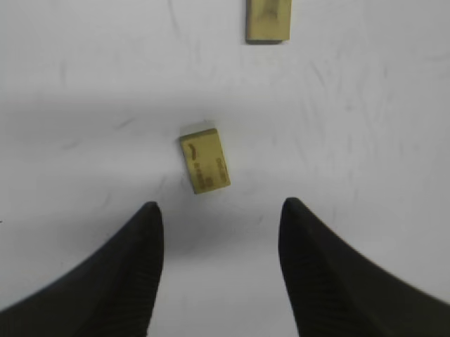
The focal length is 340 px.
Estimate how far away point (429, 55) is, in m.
0.197
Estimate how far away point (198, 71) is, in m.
0.184
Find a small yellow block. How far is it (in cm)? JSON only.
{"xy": [202, 147], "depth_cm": 18.5}
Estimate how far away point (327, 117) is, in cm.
20.1
